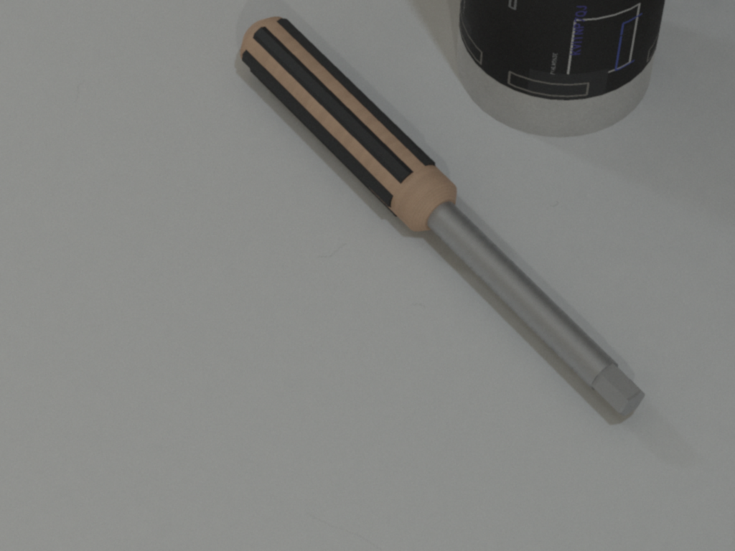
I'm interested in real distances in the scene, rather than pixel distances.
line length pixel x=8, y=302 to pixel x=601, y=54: 16.1 centimeters
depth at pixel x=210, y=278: 53.7 centimeters
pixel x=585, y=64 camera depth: 54.3 centimeters
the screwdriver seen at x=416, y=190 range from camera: 53.4 centimeters
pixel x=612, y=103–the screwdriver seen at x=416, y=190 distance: 6.2 centimeters
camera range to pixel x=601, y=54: 54.1 centimeters
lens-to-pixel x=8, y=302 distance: 53.2 centimeters
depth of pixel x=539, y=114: 55.9 centimeters
